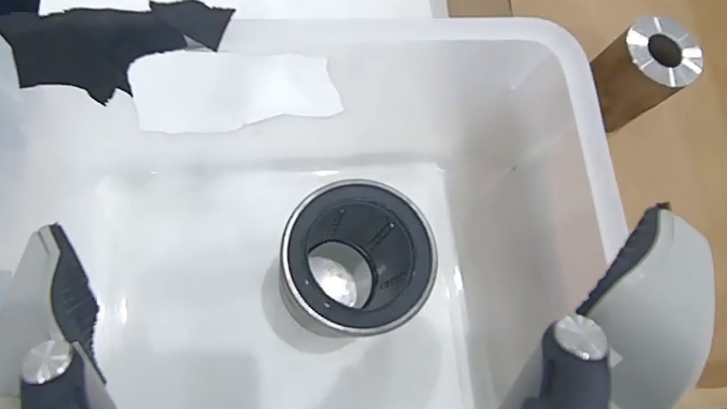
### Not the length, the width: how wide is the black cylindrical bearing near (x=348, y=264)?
5.0 centimetres.

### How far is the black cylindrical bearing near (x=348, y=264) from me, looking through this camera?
22.0 centimetres.

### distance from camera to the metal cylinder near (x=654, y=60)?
21.1 centimetres.

